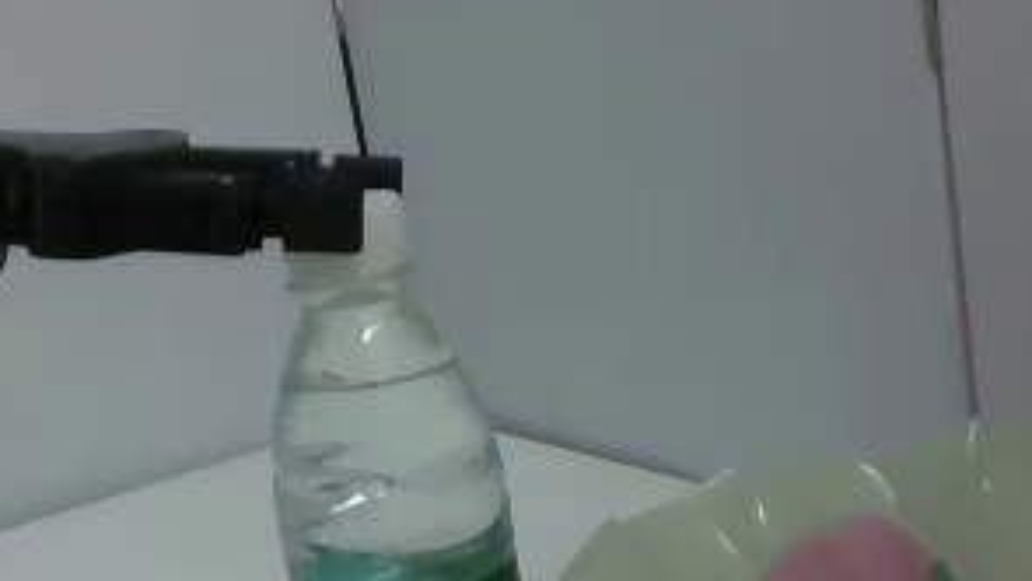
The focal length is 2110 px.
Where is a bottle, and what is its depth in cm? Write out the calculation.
Location: (390, 460)
Edge pixels: (288, 559), (509, 523)
Size in the image = sqrt((509 - 288)^2 + (559 - 523)^2) = 224 px
Physical size ≈ 5.7 cm
Depth = focal length * physical size / size in the image = 2110 * 5.7 / 224 = 53.7 cm
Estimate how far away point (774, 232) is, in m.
0.764
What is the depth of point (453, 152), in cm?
94.5
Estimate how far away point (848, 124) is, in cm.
71.3
